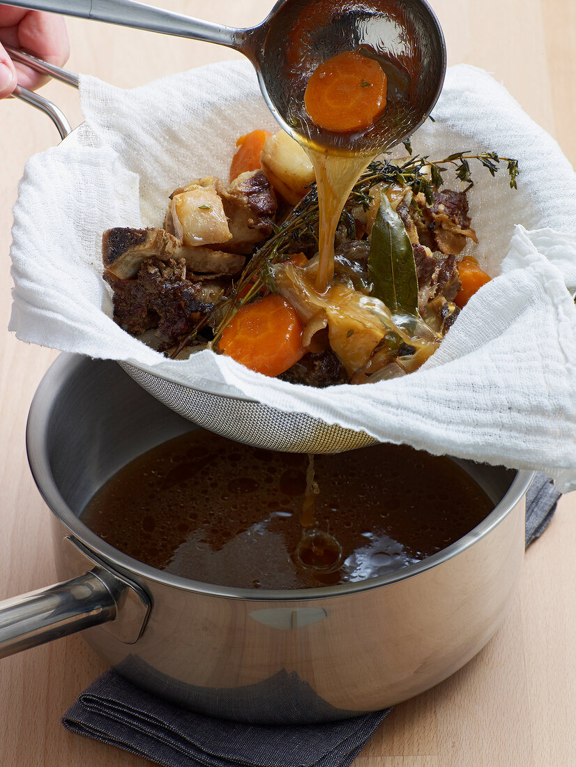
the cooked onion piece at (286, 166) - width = 2.0 centimeters
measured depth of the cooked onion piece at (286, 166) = 56.8 centimeters
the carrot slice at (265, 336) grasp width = 3.5 centimeters
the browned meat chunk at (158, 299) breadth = 4.2 centimeters
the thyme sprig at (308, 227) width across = 2.7 centimeters
